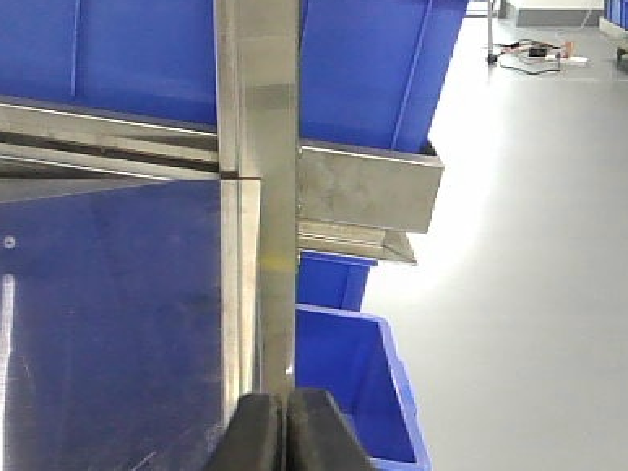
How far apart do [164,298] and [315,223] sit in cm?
32.0

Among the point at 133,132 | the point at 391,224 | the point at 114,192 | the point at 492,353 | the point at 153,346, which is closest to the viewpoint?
the point at 153,346

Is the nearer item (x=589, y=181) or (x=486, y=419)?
(x=486, y=419)

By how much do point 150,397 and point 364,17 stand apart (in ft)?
1.44

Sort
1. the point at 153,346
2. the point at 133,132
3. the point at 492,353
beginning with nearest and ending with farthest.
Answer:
1. the point at 153,346
2. the point at 133,132
3. the point at 492,353

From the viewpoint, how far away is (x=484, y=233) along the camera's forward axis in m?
2.47

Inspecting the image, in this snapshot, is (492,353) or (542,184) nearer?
(492,353)

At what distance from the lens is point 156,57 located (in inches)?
27.66

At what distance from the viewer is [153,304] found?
1.489 ft

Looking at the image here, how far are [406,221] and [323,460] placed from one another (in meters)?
0.65

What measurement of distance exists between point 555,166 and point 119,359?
279.5cm

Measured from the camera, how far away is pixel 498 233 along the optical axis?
2473mm

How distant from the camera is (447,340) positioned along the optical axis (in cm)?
191.7

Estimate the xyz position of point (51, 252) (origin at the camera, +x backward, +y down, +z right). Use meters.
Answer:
(-0.510, 0.011, -0.169)

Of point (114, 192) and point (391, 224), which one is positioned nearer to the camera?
point (114, 192)

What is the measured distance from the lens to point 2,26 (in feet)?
2.26

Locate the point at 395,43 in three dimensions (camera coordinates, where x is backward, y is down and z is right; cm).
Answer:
(-71.4, -16.9, 7.1)

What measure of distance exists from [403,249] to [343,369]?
0.58 meters

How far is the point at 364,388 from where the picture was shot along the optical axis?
4.205 feet

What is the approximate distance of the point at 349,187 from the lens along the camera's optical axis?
72.3cm

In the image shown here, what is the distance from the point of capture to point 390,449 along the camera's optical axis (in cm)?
110.3

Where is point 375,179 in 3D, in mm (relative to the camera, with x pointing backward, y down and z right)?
(-720, -50, 55)

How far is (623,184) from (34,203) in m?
2.60
